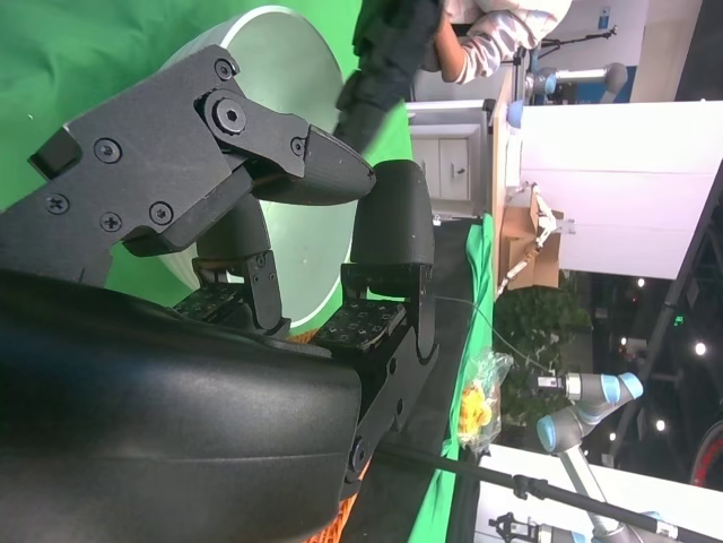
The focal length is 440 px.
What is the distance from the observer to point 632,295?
5.479 metres

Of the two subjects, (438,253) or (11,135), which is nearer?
(11,135)

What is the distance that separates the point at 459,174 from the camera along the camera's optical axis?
244.1cm

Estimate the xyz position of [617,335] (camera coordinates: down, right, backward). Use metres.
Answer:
(0.856, 3.290, -5.733)

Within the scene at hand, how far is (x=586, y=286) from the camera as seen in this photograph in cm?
558.3

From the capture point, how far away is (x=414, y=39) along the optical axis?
0.280 m

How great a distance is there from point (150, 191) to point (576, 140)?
2.746 metres

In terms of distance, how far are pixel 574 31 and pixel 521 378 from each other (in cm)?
467.0

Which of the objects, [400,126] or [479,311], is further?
[479,311]

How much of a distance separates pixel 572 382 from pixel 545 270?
4.969 ft

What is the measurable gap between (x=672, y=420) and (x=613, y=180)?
482.4 cm

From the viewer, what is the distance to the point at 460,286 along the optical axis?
4.127 ft

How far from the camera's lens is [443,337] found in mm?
1149

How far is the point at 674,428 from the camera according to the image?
5.706m

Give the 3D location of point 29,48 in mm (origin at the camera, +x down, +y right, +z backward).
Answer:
(-110, -167, -216)

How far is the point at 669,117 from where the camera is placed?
225.2 centimetres

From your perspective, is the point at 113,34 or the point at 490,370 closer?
the point at 113,34

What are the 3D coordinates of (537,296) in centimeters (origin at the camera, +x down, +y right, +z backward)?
(30.0, 191.9, -495.4)

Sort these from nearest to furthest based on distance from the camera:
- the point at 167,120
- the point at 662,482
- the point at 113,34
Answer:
1. the point at 167,120
2. the point at 113,34
3. the point at 662,482

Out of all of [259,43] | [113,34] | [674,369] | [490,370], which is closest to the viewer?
[113,34]

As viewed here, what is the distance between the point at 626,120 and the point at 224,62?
8.953 feet

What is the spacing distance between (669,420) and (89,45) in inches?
282.37

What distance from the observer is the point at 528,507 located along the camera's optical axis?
1529 mm
